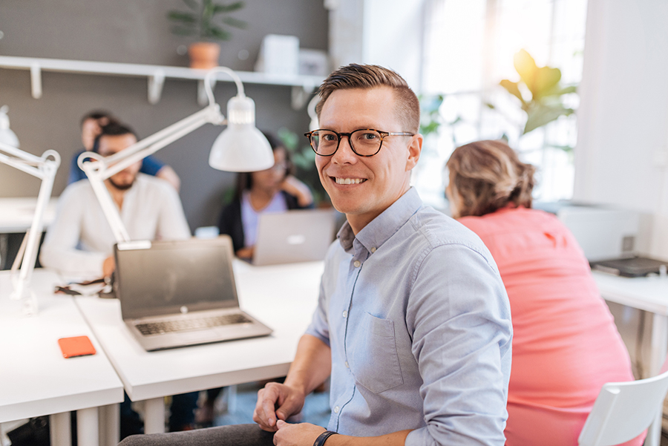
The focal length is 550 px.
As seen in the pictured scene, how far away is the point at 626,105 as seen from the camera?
2.81 meters

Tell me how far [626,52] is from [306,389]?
2483 millimetres

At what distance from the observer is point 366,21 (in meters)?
4.41

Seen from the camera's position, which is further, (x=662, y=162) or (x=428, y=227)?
(x=662, y=162)

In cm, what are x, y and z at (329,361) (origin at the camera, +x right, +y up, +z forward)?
(-1, -36, 142)

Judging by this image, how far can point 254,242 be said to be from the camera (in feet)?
11.0

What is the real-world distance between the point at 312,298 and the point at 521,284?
803 millimetres

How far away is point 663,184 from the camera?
2.67m

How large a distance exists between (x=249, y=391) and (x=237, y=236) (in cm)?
90

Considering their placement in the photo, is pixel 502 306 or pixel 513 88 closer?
pixel 502 306

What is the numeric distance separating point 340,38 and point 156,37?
1.47 meters

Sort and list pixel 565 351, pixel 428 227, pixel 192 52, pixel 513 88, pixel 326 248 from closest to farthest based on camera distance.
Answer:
pixel 428 227
pixel 565 351
pixel 326 248
pixel 513 88
pixel 192 52

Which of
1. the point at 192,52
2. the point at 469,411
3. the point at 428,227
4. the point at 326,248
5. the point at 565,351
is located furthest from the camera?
the point at 192,52

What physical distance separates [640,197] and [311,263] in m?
1.70

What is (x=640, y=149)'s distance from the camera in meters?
2.76

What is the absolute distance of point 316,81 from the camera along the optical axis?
4473 mm

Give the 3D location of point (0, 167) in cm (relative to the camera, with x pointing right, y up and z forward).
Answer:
(-230, 38, 378)

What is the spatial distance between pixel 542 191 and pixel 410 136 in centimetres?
274

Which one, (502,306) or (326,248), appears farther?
(326,248)

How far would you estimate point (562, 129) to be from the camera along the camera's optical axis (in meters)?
3.38

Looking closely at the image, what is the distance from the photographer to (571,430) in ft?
4.42

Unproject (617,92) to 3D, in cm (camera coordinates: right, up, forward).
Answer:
(147, 68, 285)

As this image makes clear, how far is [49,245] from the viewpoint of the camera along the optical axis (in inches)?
93.2
